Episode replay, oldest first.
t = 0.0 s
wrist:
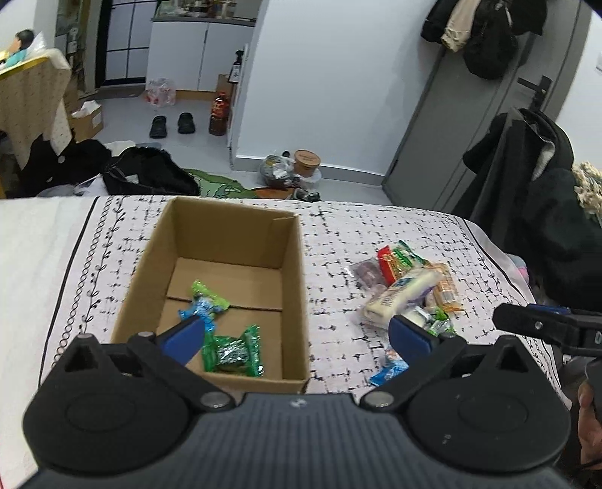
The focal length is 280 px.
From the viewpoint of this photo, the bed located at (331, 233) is 18.6 in away.
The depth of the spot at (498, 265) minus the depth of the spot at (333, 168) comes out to -40.8 in.
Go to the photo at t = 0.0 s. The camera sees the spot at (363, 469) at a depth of 1.5 in.
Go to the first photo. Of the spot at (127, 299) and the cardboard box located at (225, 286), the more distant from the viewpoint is the cardboard box located at (225, 286).
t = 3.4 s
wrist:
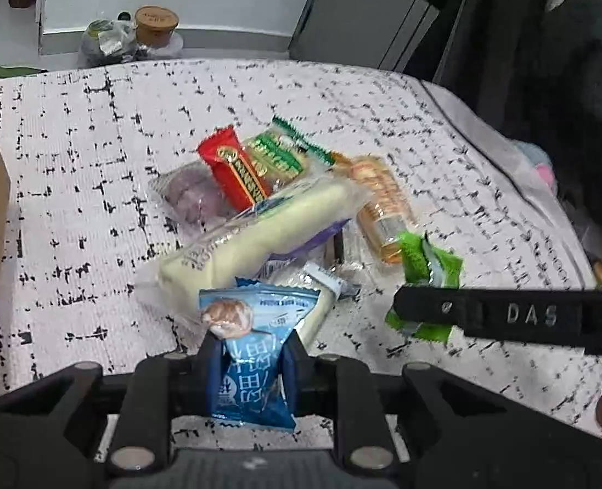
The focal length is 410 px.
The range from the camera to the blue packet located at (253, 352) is 5.3 in.
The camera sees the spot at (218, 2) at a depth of 47.3 in.
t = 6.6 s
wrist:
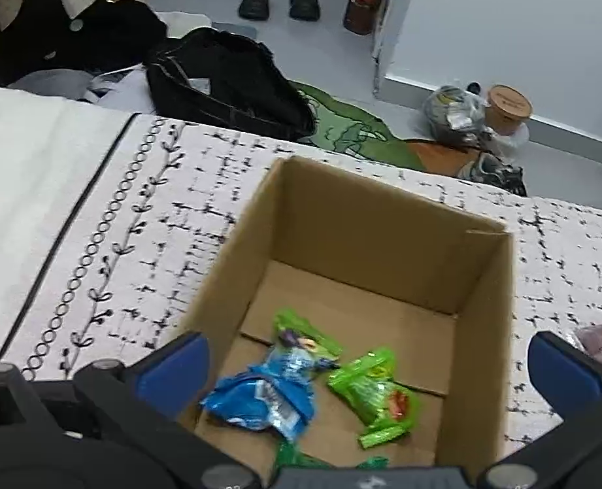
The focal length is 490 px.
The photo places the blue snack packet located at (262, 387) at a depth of 10.3 in.
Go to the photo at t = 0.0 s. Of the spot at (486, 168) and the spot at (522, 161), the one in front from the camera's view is the spot at (522, 161).
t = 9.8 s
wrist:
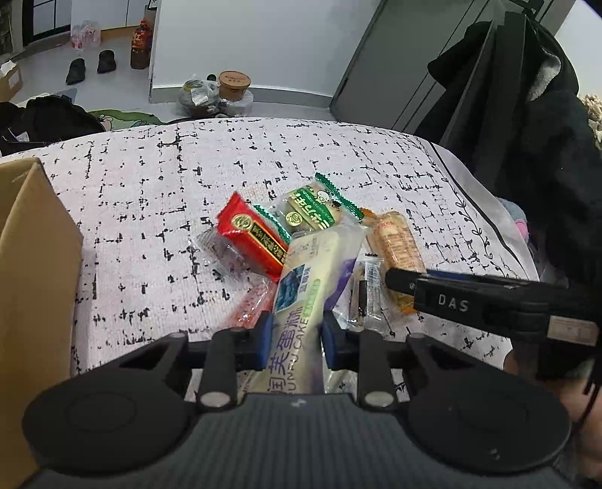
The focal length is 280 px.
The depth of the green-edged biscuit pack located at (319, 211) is 9.3 in.
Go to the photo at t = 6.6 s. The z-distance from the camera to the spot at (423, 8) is 46.7 in.
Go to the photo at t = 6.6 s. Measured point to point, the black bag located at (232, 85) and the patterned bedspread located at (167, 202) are 26.2 in apart.
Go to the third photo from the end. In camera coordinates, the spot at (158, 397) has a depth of 3.1 in.
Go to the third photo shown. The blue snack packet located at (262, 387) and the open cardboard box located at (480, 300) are 5.9 in apart.
